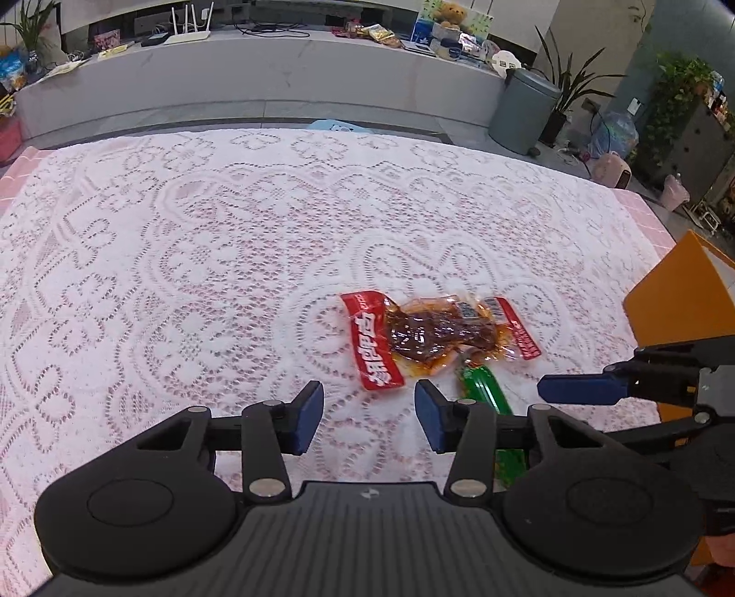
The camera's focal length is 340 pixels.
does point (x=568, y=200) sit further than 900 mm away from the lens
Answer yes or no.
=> No.
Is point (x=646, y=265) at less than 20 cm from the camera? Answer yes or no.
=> No.
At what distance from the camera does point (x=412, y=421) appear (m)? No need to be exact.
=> 0.19 m, roughly.
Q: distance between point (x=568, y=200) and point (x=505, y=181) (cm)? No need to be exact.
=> roughly 11 cm
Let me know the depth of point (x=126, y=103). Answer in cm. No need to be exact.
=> About 103 cm from the camera.
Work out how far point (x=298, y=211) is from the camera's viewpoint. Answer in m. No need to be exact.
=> That's 0.27 m.
